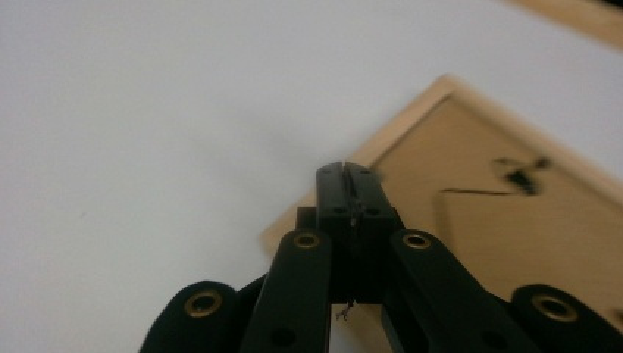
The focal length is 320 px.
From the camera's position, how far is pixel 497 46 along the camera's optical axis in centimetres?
22.3

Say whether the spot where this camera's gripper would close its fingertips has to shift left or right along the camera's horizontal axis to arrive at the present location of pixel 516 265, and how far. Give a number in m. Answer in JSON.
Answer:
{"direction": "right", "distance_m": 0.071}

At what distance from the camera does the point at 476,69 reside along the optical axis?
210 millimetres

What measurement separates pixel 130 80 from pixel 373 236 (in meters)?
0.18

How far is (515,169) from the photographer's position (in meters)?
0.16

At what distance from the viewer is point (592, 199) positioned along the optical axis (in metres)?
0.15

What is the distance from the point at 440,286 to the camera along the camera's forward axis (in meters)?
0.06

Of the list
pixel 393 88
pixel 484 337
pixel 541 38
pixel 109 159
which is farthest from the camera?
pixel 541 38

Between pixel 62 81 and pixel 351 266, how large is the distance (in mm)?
205

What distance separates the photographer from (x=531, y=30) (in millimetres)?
235

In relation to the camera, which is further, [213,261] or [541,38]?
[541,38]

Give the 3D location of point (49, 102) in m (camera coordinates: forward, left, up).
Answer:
(0.178, 0.147, 0.041)

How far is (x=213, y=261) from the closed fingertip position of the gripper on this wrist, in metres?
0.07

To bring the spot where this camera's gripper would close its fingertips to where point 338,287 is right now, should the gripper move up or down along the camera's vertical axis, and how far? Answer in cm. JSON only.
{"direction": "down", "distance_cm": 2.0}

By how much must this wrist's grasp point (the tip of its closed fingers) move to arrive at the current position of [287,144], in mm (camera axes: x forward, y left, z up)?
(59, 21, 23)

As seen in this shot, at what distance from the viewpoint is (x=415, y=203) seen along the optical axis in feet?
0.48

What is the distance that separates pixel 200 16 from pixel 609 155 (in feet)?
0.88

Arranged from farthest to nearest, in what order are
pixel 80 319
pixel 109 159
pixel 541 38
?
pixel 541 38 → pixel 109 159 → pixel 80 319

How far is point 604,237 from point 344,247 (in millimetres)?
130

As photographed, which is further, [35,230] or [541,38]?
[541,38]

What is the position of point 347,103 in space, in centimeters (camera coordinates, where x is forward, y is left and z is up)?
(18.8, -2.2, 4.3)

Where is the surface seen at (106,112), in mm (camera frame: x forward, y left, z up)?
(176, 113, 35)

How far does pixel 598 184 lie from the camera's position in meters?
0.16

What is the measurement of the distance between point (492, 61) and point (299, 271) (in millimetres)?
221

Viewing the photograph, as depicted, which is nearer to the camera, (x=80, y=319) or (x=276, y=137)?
(x=80, y=319)

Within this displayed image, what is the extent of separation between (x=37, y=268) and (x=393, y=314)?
147 mm

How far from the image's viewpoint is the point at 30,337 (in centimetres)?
12.1
